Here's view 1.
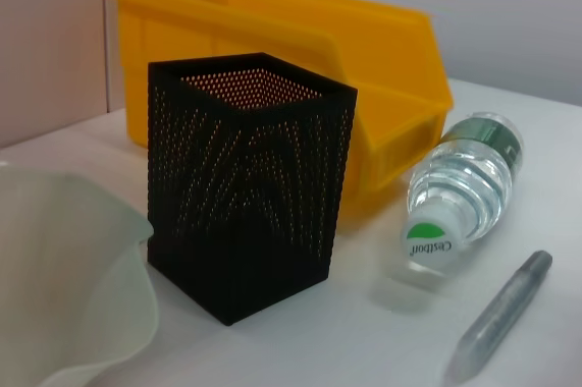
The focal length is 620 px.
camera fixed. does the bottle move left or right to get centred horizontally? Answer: left
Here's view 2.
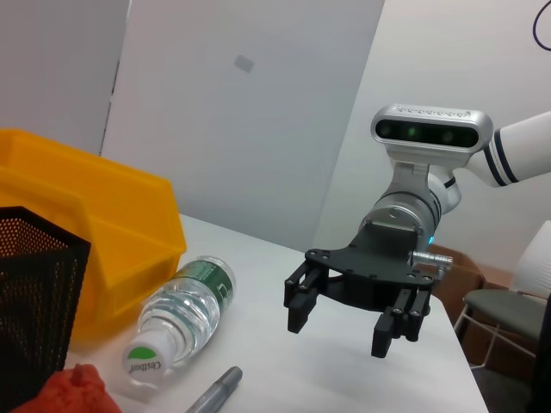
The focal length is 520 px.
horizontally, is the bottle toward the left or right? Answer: left
